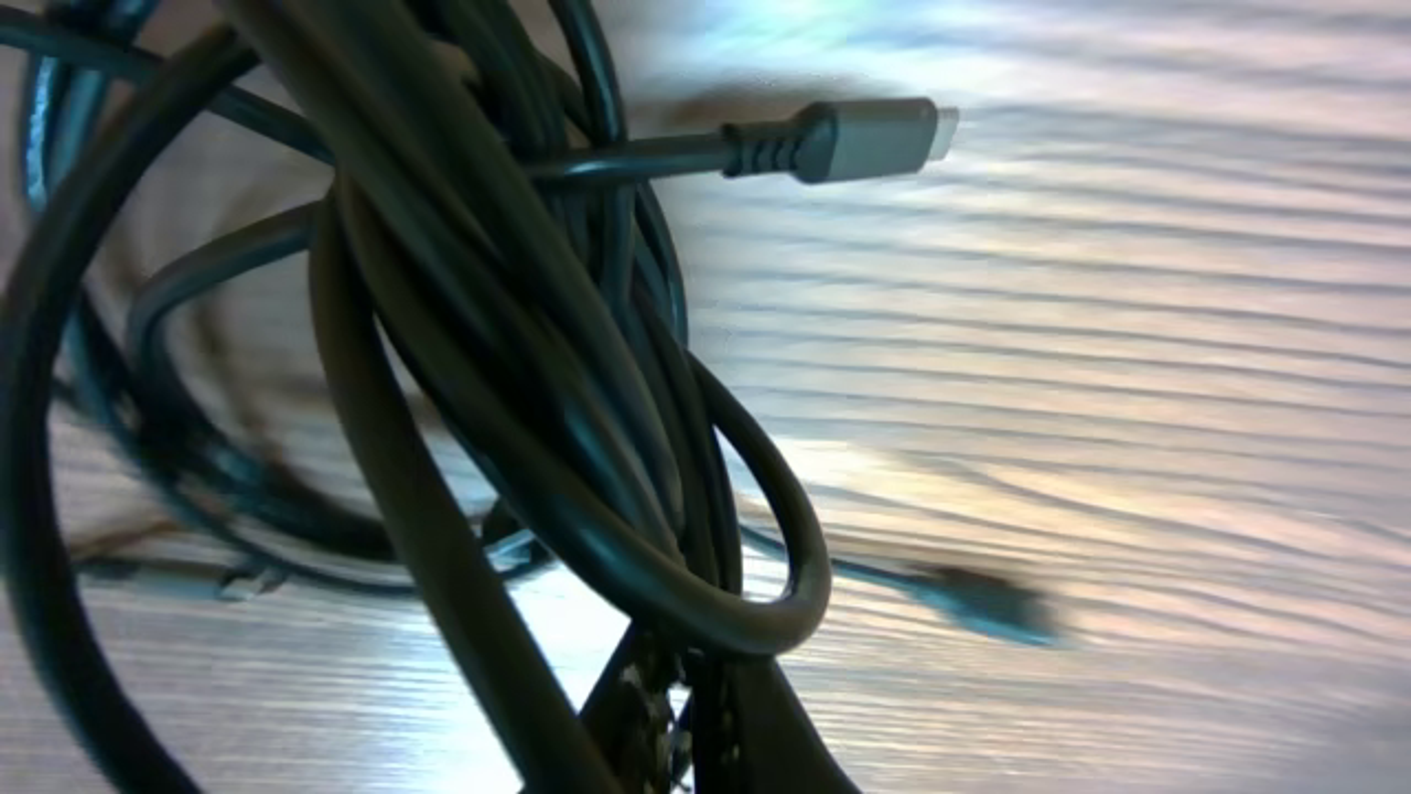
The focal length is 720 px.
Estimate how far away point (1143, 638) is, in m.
0.218
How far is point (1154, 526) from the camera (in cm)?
19.6
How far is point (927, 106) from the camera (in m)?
0.128
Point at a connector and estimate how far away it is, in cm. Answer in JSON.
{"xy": [865, 140], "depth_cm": 12.6}
